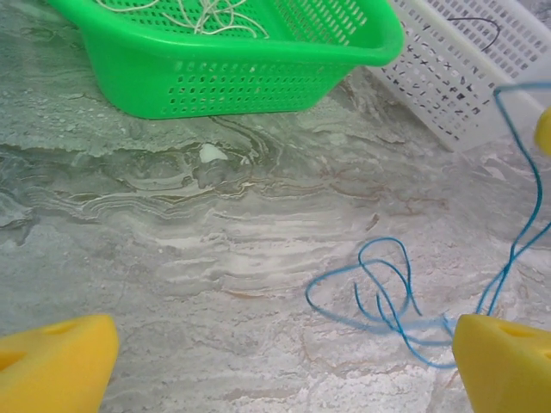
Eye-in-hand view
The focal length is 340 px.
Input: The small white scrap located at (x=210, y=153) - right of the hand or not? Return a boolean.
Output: false
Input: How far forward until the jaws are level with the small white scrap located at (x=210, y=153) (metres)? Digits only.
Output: 0.185
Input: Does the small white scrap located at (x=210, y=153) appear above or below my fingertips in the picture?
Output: above
